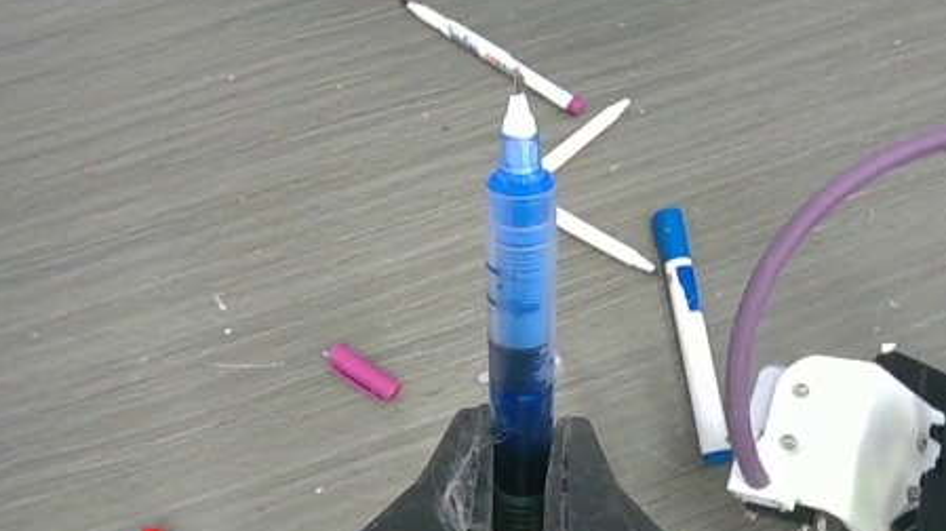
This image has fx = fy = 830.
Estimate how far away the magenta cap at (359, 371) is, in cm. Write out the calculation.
Actual span ≈ 4.2 cm
Opposite edges: (331, 352), (395, 396)
Span in the image = √((395 − 331)² + (396 − 352)²) = 78 px
Depth = focal length × actual span / span in the image = 830 × 4.2 / 78 = 44.7 cm
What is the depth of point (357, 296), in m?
0.457
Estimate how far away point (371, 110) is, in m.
0.492
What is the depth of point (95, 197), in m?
0.472
